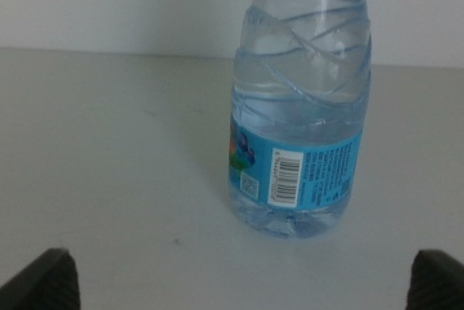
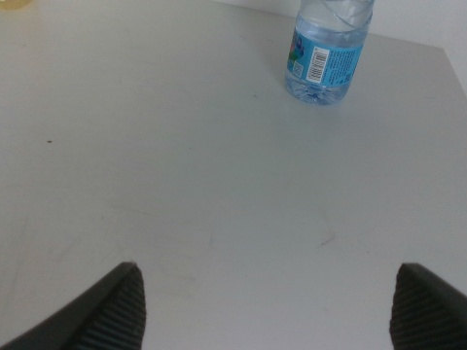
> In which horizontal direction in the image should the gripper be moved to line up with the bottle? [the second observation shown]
right
